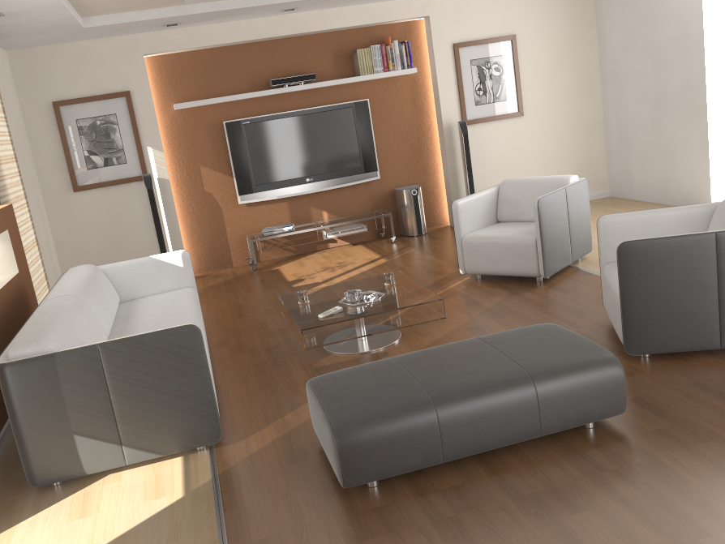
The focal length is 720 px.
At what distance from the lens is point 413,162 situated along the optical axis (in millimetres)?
8182

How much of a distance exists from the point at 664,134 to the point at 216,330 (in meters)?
5.00

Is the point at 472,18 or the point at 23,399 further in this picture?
the point at 472,18

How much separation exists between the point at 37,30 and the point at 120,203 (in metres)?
1.89

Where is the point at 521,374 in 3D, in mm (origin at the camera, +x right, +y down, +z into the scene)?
(659, 428, 3008)

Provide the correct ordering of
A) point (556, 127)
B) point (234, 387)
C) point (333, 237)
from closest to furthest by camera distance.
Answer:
point (234, 387), point (333, 237), point (556, 127)

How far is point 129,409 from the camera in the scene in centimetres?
332

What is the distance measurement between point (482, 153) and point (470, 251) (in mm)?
2704

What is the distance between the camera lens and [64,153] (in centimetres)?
698

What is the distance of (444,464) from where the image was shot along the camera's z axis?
10.0 feet

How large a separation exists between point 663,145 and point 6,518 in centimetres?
681

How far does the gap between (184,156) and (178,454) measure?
463 cm

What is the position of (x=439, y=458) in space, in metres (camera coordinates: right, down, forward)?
(0.31, 0.75, 2.92)

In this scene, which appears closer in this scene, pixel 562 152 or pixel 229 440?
pixel 229 440

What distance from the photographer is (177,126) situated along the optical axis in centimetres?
746

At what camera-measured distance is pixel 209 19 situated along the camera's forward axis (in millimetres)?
6775

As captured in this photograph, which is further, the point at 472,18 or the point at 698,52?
the point at 472,18

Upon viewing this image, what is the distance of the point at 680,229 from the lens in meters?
4.23

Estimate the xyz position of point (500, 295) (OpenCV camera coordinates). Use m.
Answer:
(1.02, 0.17, 5.32)

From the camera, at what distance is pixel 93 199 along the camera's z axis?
715 cm

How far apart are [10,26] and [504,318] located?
4.34m

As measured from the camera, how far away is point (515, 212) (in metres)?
6.01

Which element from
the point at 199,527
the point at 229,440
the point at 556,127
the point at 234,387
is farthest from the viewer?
the point at 556,127
